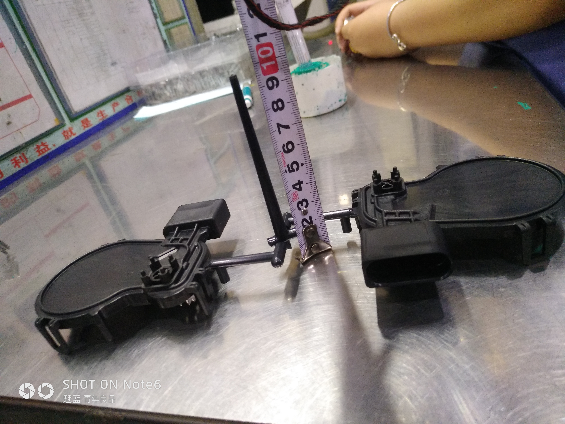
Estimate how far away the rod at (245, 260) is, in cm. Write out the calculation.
Edge pixels: (209, 264), (272, 256)
Physical span ~ 3.3 cm
Span in pixels = sqrt((272 - 209)**2 + (264 - 256)**2) = 64 px
Focal length ~ 390 px
Distance = focal length * physical span / span in pixels = 390 * 3.3 / 64 = 20.1 cm
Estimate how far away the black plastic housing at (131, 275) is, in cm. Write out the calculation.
Edge pixels: (35, 325), (225, 202)
Physical span ~ 13.1 cm
Span in pixels = sqrt((225 - 35)**2 + (325 - 202)**2) = 226 px
Distance = focal length * physical span / span in pixels = 390 * 13.1 / 226 = 22.6 cm
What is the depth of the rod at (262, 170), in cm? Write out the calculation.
Edge pixels: (235, 75), (276, 242)
Physical span ~ 8.5 cm
Span in pixels = sqrt((276 - 235)**2 + (242 - 75)**2) = 172 px
Distance = focal length * physical span / span in pixels = 390 * 8.5 / 172 = 19.3 cm
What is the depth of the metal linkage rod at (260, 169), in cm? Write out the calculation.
Edge pixels: (235, 75), (276, 242)
Physical span ~ 8.5 cm
Span in pixels = sqrt((276 - 235)**2 + (242 - 75)**2) = 172 px
Distance = focal length * physical span / span in pixels = 390 * 8.5 / 172 = 19.3 cm
